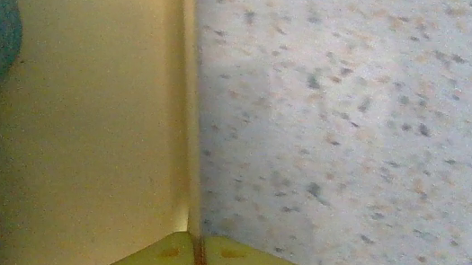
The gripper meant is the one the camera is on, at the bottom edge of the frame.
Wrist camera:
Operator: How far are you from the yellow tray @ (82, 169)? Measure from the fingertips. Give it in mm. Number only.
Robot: 42
